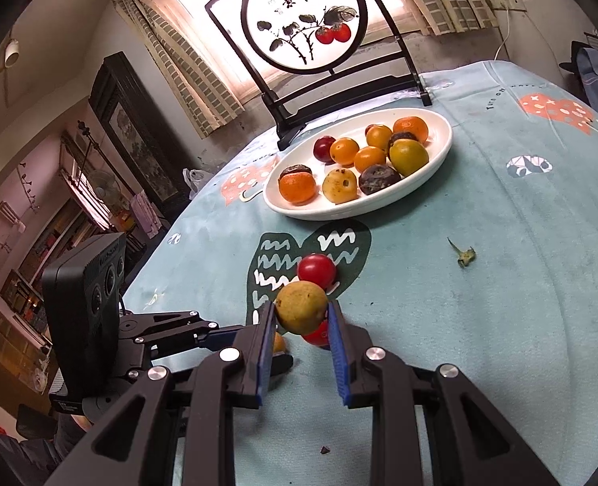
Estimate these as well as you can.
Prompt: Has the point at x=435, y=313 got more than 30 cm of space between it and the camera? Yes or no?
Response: No

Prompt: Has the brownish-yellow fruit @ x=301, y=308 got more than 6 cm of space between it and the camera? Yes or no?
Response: Yes

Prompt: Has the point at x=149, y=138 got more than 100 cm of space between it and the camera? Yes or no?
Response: Yes

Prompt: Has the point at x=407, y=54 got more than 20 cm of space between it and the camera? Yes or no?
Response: Yes

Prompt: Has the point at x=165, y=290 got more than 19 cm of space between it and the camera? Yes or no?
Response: Yes

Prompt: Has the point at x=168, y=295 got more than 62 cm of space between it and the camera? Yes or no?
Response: No

